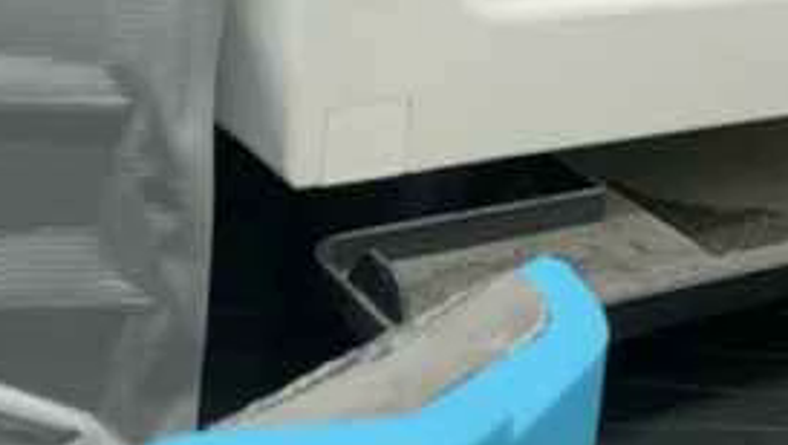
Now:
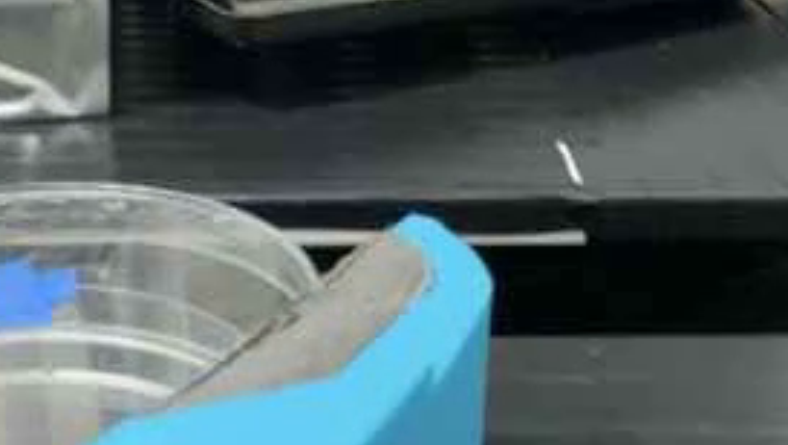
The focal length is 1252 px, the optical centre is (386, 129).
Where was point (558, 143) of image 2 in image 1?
out of view
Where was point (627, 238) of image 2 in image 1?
out of view
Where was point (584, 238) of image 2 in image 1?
out of view
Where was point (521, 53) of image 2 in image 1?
out of view
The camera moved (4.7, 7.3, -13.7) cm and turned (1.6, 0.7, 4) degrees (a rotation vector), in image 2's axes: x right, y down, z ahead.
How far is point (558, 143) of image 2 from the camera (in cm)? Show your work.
Same point in image 1: out of view, so can't triangulate
Depth by eye ≈ 34.0 cm
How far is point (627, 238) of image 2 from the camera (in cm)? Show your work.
Same point in image 1: out of view, so can't triangulate
Depth by eye ≈ 31.0 cm
